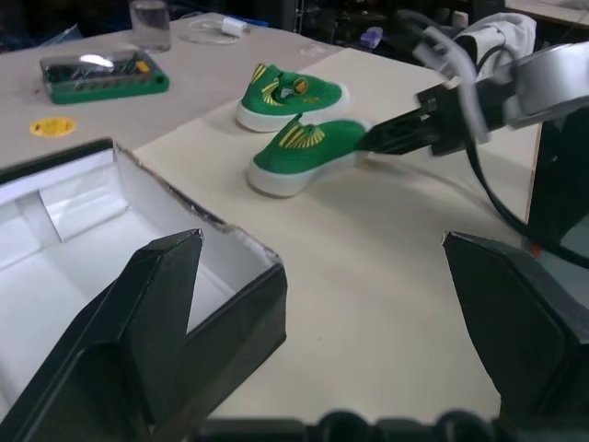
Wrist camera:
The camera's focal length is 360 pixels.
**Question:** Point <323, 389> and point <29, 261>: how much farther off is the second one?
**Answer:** 1.7 in

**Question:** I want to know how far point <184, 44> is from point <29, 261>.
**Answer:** 21.6 in

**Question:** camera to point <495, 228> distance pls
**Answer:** 13.1 in

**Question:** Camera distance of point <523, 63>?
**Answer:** 10.3 in

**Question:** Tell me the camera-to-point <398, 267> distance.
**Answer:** 11.2 in

